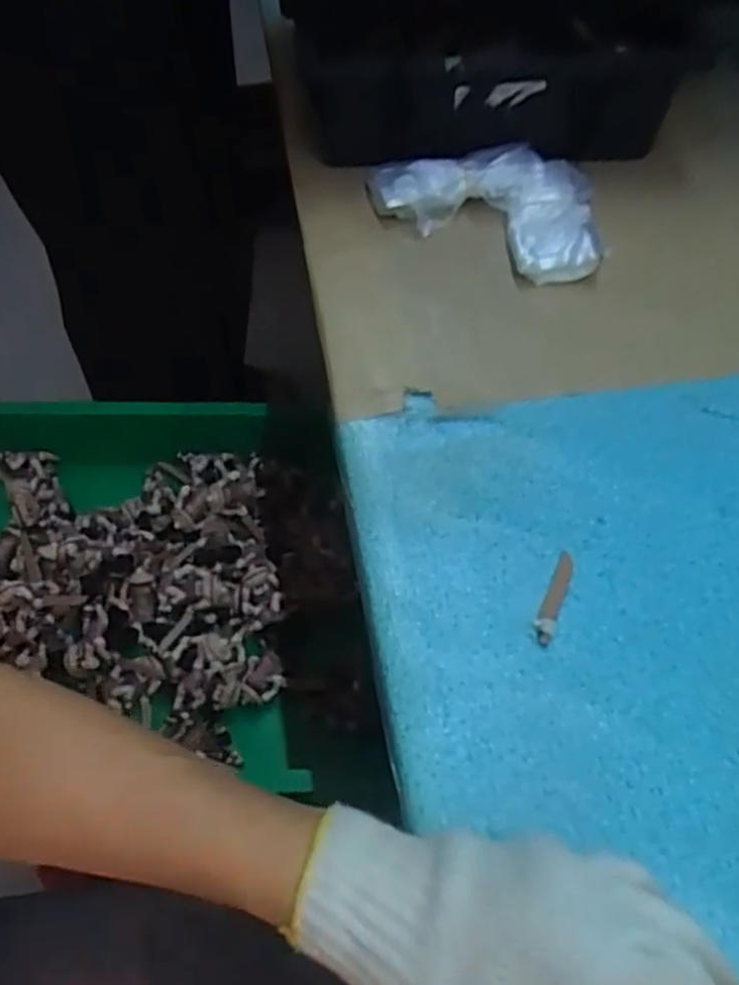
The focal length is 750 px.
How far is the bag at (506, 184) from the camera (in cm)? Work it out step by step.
Edges: (371, 171), (598, 268)
True span ≈ 19.1 cm
Span in the image = √((598 - 371)² + (268 - 171)²) = 247 px
Depth = focal length × true span / span in the image = 750 × 19.1 / 247 = 58.0 cm
